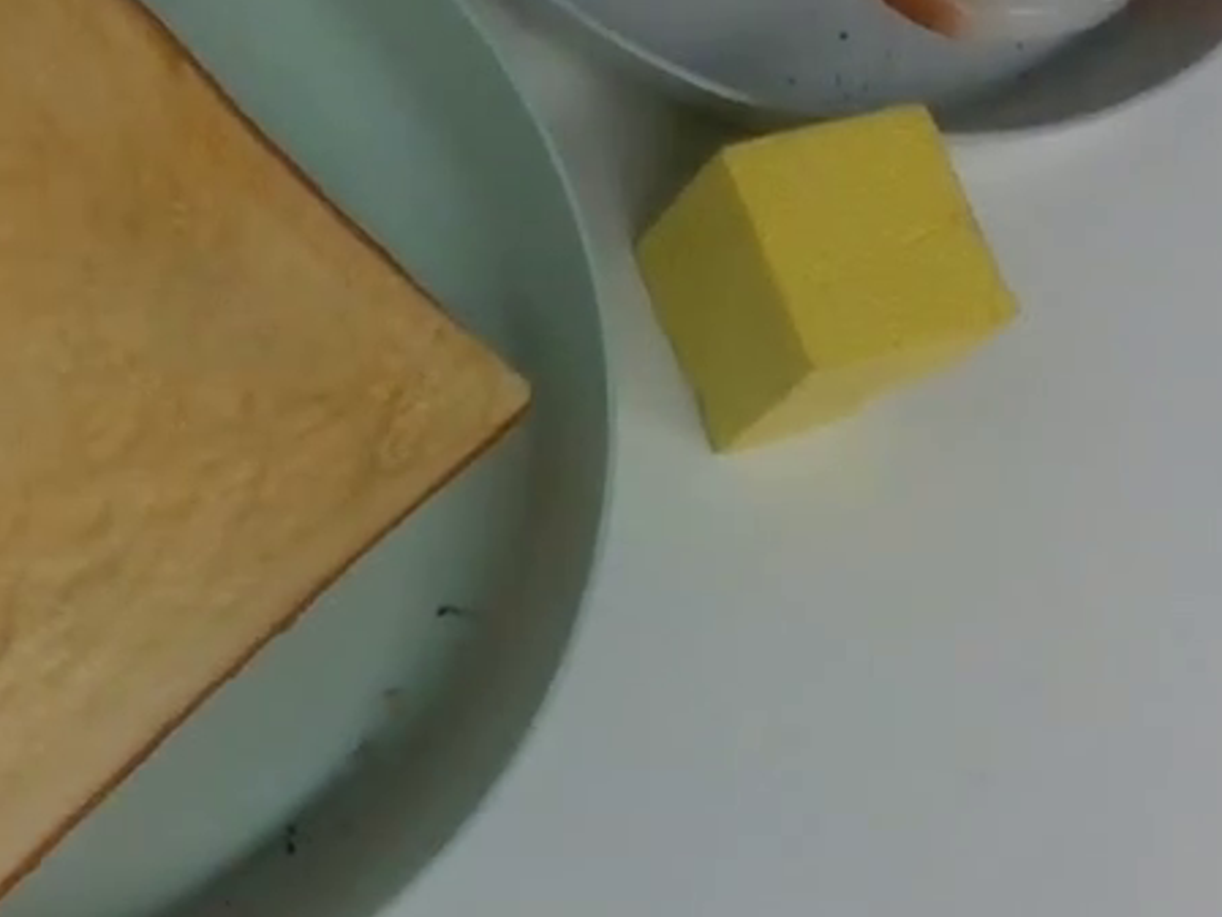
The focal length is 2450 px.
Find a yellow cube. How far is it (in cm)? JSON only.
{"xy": [815, 257], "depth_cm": 33.7}
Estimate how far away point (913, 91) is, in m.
0.391
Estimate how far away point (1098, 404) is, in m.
0.387
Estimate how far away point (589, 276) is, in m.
0.341
